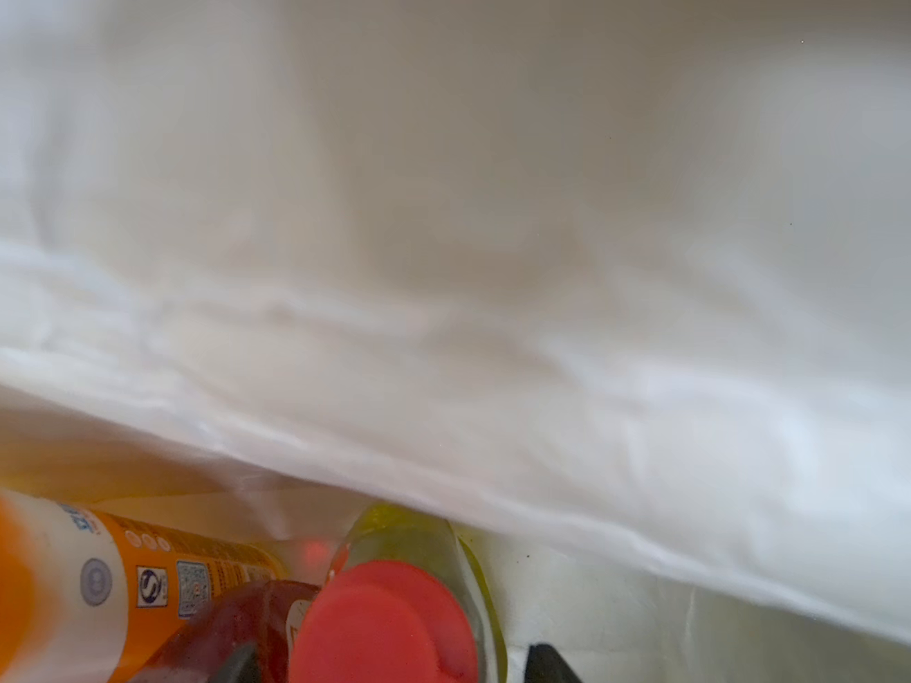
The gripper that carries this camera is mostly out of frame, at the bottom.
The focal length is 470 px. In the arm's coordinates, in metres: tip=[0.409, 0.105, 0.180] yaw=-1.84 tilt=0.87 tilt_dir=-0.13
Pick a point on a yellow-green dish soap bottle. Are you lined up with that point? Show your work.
Yellow-green dish soap bottle: at (399, 655)
Where the gripper would land if lowered straight down: (394, 671)
Gap right in the image ≈ 0.007 m
Gap up in the image ≈ 0.005 m
Image right, in the arm's axes = (cos(yaw), sin(yaw)) = (cos(-1.84), sin(-1.84)) = (-0.266, -0.964)
Image up, in the arm's axes = (-sin(yaw), cos(yaw)) = (0.964, -0.266)
Move = gap right * image right + gap up * image up = 0.007 * (-0.266, -0.964) + 0.005 * (0.964, -0.266) = (0.003, -0.008) m
Goal = tip + move = (0.409, 0.105) + (0.003, -0.008) = (0.412, 0.097) m
Length of the move = sqrt(0.003^2 + (-0.008)^2) = 0.009 m
Lined up (within 0.02 m)? 0.009 < 0.02, so yes
